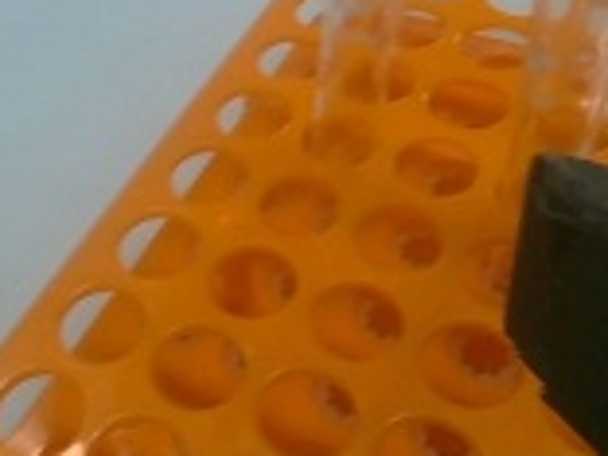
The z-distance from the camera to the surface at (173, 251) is 18.1 centimetres.
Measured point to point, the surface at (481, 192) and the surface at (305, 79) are 5.3 centimetres apart.
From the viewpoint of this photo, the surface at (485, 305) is 17.2 centimetres away.
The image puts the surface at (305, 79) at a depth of 21.5 centimetres.
